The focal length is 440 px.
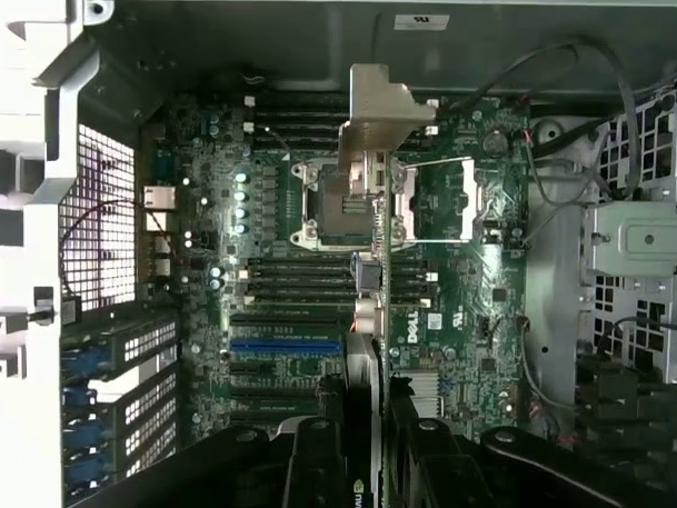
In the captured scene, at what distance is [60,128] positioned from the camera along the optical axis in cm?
22.8

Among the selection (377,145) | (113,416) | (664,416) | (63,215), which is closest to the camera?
(377,145)

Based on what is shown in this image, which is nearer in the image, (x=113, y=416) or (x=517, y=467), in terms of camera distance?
(x=517, y=467)

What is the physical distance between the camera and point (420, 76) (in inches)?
12.95

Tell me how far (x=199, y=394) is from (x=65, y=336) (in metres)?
0.164

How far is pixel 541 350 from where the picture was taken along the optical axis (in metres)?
0.372

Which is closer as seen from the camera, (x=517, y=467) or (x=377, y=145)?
(x=517, y=467)

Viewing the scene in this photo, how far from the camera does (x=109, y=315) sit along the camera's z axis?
0.941 ft

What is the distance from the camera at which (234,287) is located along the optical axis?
360 mm

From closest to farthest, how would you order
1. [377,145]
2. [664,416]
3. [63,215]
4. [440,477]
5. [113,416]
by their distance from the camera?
[440,477] → [377,145] → [63,215] → [113,416] → [664,416]

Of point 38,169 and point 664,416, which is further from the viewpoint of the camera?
point 38,169

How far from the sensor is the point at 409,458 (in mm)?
100

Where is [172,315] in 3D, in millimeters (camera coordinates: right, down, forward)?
(-132, 49, 347)

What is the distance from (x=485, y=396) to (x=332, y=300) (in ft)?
0.491

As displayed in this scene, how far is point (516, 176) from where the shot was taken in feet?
1.172

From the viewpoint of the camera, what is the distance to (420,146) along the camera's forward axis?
35.3 cm

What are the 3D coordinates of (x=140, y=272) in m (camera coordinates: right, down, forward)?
(-0.149, 0.014, 0.330)

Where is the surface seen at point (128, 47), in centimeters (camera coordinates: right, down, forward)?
(-12.0, -11.8, 25.2)

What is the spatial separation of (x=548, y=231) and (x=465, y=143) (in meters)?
0.104

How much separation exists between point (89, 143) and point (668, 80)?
0.388m

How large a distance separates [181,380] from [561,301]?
330 mm

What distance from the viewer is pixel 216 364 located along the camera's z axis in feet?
1.189

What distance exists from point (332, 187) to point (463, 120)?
0.119 m
